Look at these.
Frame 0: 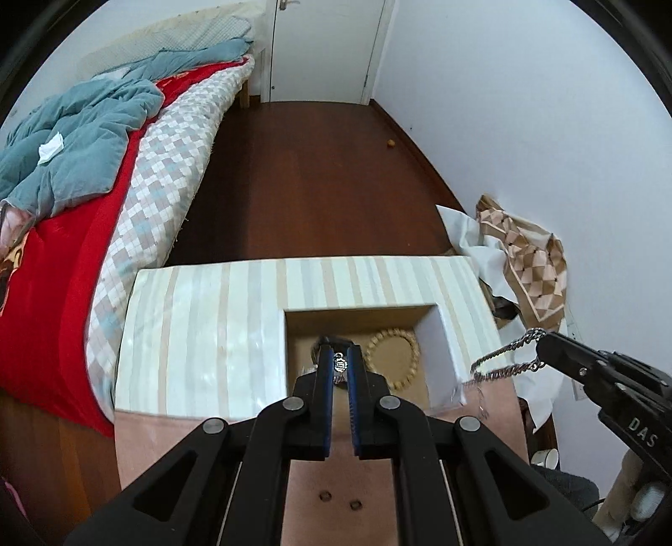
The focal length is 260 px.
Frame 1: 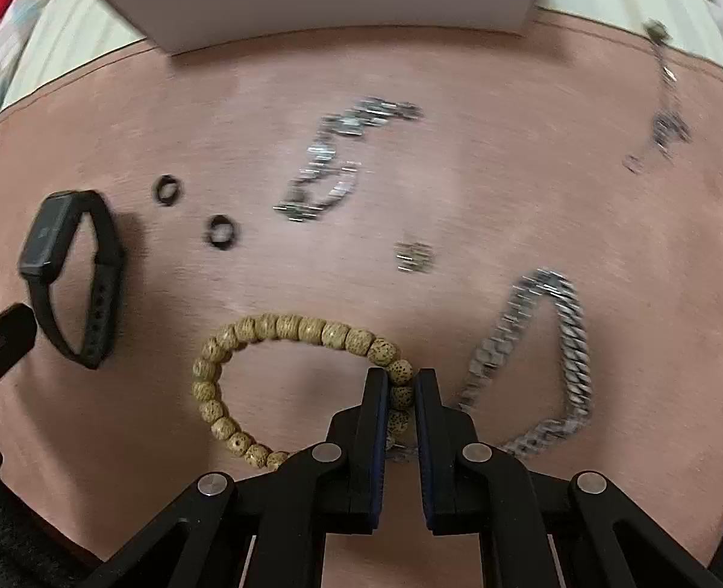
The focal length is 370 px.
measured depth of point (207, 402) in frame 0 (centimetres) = 25.0
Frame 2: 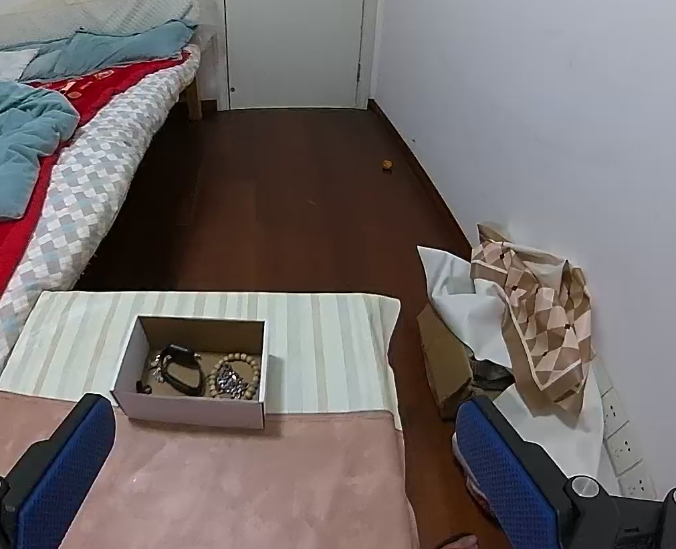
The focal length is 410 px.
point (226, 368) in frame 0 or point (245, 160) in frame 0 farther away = point (245, 160) in frame 0
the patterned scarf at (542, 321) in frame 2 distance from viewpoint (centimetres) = 83.9
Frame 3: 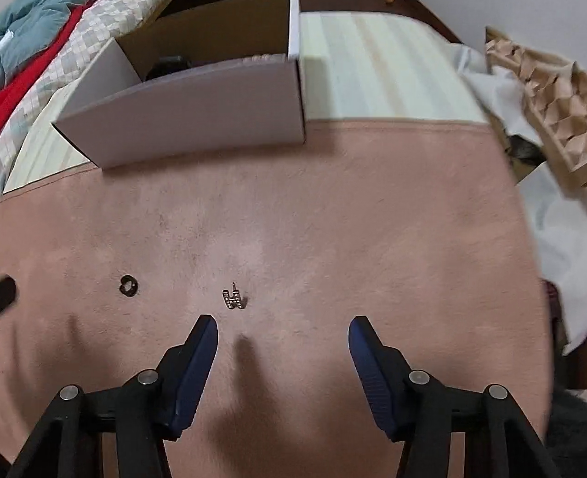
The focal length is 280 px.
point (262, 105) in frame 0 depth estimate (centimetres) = 167.7
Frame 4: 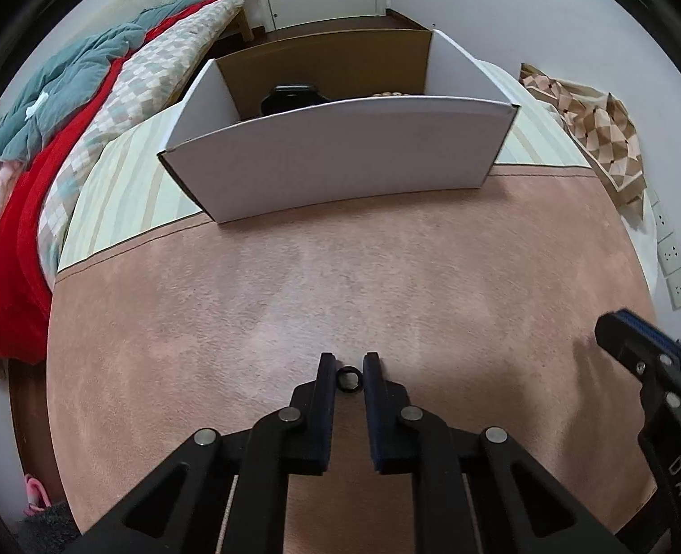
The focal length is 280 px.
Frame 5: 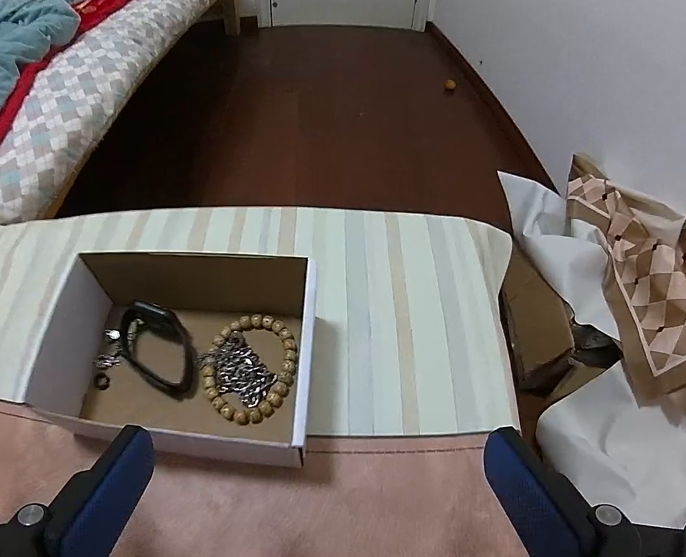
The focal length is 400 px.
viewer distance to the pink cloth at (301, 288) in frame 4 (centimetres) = 14.8
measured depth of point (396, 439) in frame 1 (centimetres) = 12.7
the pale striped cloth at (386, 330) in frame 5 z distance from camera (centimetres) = 30.7
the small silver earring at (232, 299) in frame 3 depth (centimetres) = 15.4
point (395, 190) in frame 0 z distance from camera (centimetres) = 124.9
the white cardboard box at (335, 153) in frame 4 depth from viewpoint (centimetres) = 12.9
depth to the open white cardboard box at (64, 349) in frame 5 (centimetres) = 22.7
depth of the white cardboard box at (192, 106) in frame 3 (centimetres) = 15.1
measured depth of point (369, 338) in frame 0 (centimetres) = 32.4
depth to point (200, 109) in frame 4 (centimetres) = 13.7
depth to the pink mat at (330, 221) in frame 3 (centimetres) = 16.5
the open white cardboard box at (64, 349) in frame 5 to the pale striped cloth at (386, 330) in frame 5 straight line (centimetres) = 24.4
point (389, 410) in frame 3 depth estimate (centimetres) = 6.6
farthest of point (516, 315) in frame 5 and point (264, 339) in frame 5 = point (516, 315) in frame 5
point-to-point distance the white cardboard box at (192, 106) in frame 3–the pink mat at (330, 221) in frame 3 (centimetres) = 10.9
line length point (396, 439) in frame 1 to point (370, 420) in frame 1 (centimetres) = 4.5
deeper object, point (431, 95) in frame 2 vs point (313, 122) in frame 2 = point (313, 122) in frame 2
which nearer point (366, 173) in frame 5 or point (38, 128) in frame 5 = point (38, 128) in frame 5
